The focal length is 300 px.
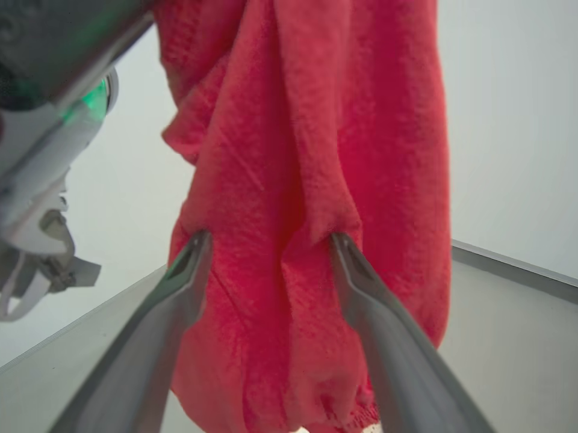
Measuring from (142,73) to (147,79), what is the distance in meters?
0.015

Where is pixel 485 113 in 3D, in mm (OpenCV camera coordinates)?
(394, -208, 623)

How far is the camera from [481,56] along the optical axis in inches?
22.95

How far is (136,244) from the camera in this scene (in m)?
0.724

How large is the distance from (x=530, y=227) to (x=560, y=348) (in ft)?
0.815

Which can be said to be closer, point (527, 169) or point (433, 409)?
point (433, 409)

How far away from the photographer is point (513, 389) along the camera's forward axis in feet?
1.832

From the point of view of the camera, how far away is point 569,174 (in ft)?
1.925

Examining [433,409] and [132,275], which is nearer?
[433,409]

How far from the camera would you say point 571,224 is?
2.041 ft

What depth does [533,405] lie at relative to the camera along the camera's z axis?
53.4cm

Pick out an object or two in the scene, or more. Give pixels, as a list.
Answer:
- hanging cloth (308, 151)

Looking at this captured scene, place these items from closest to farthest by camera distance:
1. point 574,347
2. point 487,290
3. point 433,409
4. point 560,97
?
1. point 433,409
2. point 560,97
3. point 574,347
4. point 487,290

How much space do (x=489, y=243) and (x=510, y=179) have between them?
168 mm

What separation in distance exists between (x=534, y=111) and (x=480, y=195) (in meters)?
0.198

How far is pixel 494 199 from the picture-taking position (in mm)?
689

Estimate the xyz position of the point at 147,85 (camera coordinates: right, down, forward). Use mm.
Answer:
(-306, -285, 610)

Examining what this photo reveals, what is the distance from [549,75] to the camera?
53.8cm
